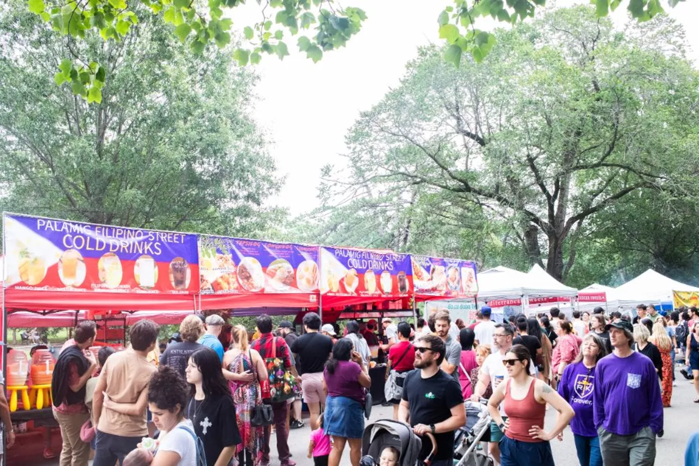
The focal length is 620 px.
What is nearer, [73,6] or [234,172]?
[73,6]

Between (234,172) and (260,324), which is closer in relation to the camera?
(260,324)

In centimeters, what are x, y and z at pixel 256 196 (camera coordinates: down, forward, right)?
(-143, 2392, -360)

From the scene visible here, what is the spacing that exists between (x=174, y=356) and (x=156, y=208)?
57.1 ft

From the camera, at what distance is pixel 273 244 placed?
11.3 metres

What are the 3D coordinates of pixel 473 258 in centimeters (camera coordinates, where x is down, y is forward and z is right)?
(125, 2967, 599)

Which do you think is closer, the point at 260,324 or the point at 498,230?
the point at 260,324

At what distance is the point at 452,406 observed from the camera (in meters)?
4.52

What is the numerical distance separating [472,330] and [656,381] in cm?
333

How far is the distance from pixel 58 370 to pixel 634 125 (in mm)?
23603

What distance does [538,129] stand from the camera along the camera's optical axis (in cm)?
2419

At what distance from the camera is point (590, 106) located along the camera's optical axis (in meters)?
24.4

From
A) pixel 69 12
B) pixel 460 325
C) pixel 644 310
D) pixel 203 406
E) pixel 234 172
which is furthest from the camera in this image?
pixel 234 172

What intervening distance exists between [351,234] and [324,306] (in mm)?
16347

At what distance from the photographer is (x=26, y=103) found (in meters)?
20.0

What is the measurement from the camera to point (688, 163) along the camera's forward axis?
82.0ft

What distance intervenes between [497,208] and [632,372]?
2168 centimetres

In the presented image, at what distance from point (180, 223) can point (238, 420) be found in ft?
59.0

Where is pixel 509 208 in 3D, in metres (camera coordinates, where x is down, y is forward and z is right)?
(-1.05, 25.98, 6.74)

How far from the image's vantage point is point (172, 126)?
21.4 m

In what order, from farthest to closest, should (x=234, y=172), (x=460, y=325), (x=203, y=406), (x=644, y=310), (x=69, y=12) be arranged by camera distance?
1. (x=234, y=172)
2. (x=644, y=310)
3. (x=460, y=325)
4. (x=69, y=12)
5. (x=203, y=406)

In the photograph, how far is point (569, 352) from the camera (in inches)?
380

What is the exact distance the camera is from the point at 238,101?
25625mm
